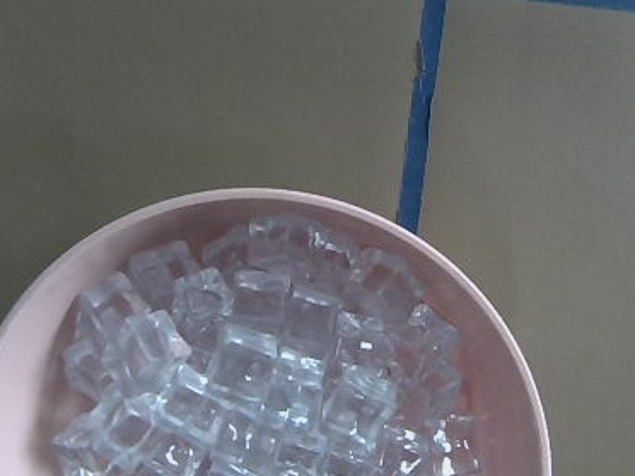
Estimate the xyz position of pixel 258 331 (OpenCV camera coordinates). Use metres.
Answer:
(-0.023, 0.037, 0.316)

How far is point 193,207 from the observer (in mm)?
272

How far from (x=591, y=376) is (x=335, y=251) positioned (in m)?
0.142

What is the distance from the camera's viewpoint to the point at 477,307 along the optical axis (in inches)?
10.70

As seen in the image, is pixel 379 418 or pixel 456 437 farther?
pixel 456 437

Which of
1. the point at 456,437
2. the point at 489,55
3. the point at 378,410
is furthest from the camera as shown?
the point at 489,55

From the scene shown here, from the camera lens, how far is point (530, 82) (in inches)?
13.82

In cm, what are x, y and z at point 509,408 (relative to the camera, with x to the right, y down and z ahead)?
(7.1, 6.3, 29.5)

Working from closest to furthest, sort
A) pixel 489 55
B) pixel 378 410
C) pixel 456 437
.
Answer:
pixel 378 410 → pixel 456 437 → pixel 489 55

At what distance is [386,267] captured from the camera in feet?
1.038

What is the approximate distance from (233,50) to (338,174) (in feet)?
0.245

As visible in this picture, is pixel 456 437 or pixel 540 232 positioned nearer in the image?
pixel 456 437

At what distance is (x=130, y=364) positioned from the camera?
31.0cm

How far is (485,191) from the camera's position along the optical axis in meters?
0.358

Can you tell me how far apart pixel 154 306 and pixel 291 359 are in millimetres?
57

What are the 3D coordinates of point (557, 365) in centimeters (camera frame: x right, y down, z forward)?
(11.1, 5.9, 36.8)

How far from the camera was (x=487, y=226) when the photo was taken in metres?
0.361

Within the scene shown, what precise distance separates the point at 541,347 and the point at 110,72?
23.6 cm

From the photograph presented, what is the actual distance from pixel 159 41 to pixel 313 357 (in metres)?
0.159

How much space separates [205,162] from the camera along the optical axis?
0.364 meters

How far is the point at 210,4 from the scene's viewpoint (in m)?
0.354

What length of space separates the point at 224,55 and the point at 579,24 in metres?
0.162
